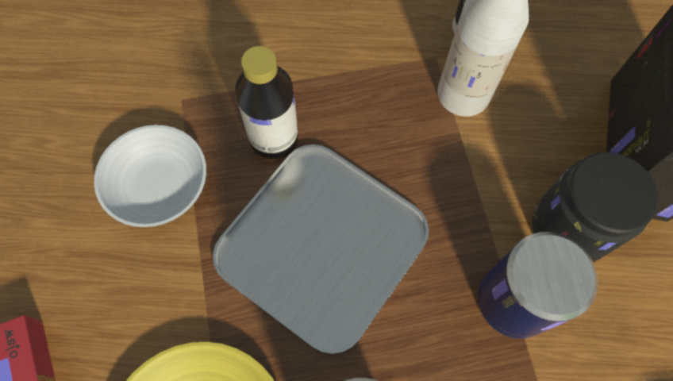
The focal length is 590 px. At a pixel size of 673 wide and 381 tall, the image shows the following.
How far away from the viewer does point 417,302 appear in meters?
0.578

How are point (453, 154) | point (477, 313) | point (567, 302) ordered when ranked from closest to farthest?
point (567, 302) → point (477, 313) → point (453, 154)

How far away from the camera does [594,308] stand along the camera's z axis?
1.894 ft

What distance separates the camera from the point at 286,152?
2.060 feet

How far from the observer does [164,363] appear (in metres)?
0.536

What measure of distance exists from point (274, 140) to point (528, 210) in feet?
0.897

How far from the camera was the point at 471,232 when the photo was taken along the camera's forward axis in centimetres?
60.5

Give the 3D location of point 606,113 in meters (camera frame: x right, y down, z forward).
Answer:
(0.302, -0.086, 0.659)

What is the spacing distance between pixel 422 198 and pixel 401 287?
0.324 feet

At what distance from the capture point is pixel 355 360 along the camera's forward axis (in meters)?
0.556

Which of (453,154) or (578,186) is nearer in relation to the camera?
(578,186)

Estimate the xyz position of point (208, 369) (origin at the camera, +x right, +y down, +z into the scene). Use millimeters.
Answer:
(-118, 165, 542)

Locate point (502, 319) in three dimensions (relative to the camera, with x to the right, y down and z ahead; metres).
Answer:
(0.149, 0.116, 0.527)

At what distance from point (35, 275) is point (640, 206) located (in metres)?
0.570

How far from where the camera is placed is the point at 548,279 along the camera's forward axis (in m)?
0.475

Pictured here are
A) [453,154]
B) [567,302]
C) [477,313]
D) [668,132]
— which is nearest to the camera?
[567,302]

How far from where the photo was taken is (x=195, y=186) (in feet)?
1.990

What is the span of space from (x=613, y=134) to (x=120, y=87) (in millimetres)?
545

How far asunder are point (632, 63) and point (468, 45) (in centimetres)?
20.0

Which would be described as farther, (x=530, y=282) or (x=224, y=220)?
(x=224, y=220)

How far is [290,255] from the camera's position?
0.590 meters

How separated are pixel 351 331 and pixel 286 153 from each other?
0.200 metres
